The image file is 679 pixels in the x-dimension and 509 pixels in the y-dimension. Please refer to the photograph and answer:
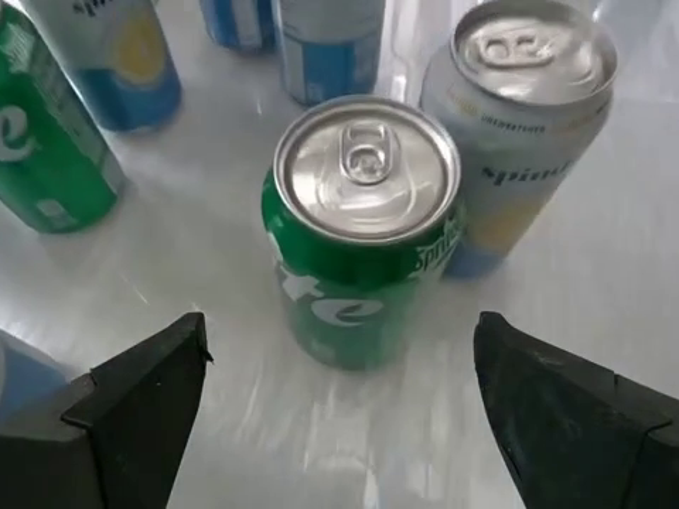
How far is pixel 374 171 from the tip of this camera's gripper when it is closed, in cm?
5.4

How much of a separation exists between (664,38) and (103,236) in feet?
1.376

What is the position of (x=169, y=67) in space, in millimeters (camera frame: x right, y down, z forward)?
(-110, -120, 286)

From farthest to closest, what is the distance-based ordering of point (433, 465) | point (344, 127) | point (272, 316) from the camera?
point (272, 316) → point (433, 465) → point (344, 127)

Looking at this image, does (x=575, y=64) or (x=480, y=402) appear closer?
(x=575, y=64)

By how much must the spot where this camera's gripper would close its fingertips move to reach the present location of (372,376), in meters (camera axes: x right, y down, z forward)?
(0.016, 0.042, 0.126)

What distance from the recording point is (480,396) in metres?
0.233

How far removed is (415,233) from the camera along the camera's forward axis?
0.130 meters

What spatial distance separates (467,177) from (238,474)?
168mm

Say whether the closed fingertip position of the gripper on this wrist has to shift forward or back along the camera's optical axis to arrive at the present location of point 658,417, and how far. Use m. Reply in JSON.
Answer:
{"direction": "back", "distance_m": 0.045}

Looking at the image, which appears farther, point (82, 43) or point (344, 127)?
point (82, 43)

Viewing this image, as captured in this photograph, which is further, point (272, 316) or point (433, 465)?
point (272, 316)

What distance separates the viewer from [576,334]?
24.9cm

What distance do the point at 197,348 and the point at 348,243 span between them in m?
0.052

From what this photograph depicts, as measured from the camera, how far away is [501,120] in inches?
6.16

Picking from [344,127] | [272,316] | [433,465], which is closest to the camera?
[344,127]

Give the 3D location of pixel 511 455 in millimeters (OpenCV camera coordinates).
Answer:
(33, 39, 91)

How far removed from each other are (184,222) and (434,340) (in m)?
0.162

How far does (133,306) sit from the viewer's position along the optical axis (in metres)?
0.249

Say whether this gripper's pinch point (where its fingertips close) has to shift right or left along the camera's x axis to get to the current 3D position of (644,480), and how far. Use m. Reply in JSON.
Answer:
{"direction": "right", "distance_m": 0.039}

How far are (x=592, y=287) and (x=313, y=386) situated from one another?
16.2 cm

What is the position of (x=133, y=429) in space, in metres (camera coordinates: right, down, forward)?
(-0.032, 0.027, 0.067)

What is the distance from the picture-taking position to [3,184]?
0.215 metres

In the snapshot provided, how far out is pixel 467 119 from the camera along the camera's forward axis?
16.2 centimetres

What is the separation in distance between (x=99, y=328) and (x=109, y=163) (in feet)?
0.317

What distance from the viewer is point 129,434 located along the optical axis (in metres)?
0.066

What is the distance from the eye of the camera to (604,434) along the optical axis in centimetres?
6.8
